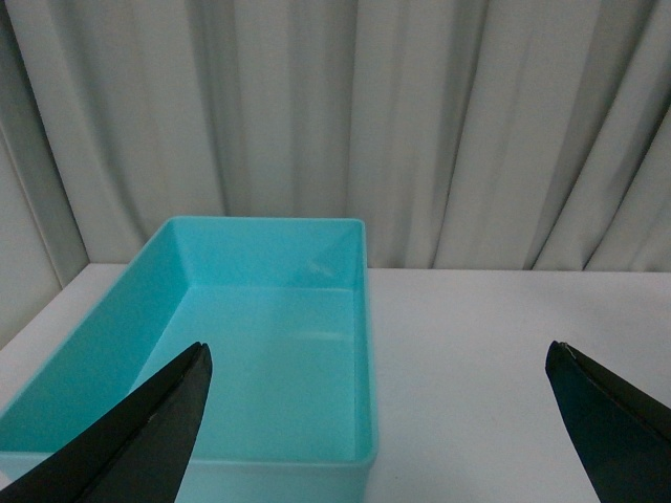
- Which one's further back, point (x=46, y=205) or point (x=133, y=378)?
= point (x=46, y=205)
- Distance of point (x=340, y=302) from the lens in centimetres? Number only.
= 53.8
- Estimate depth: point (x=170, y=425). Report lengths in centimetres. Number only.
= 8.0
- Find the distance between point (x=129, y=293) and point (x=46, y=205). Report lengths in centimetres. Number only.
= 21.1
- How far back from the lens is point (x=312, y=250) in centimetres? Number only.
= 52.5
